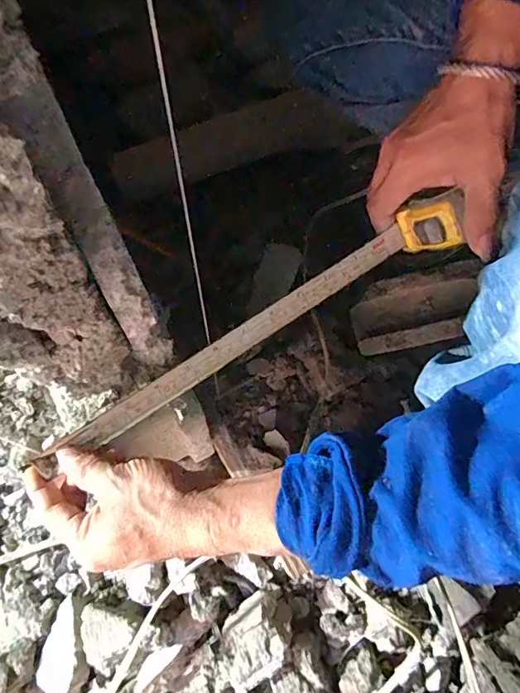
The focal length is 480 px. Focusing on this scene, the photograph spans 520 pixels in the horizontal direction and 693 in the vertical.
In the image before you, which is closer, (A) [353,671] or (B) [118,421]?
(B) [118,421]

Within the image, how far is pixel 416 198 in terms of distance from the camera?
35.5 cm

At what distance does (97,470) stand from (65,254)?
0.16 m

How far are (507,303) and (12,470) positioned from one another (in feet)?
2.02

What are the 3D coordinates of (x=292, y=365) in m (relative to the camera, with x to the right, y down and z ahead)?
(0.043, 0.025, 0.630)

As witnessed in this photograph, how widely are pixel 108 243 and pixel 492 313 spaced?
0.752 ft

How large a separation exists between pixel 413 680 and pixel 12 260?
0.59 meters

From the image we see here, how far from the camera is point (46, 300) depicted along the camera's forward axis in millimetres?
225

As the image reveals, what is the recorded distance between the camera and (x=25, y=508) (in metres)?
0.61

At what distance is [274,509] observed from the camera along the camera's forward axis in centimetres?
26.8

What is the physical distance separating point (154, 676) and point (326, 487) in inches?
15.49

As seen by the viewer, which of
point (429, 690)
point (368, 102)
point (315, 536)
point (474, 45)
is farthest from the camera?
point (429, 690)

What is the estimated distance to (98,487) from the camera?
304mm

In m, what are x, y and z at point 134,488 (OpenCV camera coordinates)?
(-0.076, 0.086, 0.289)

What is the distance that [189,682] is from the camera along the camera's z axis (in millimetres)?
519

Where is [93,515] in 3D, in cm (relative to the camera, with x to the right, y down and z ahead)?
(-10.4, 10.6, 29.8)

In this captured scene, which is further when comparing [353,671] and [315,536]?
[353,671]

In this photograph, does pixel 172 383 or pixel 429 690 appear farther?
pixel 429 690

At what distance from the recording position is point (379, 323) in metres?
0.63

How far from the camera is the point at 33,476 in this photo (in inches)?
12.94

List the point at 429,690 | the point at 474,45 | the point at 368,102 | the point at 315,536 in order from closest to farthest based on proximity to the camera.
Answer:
the point at 315,536, the point at 474,45, the point at 368,102, the point at 429,690

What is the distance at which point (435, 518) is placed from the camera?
240mm
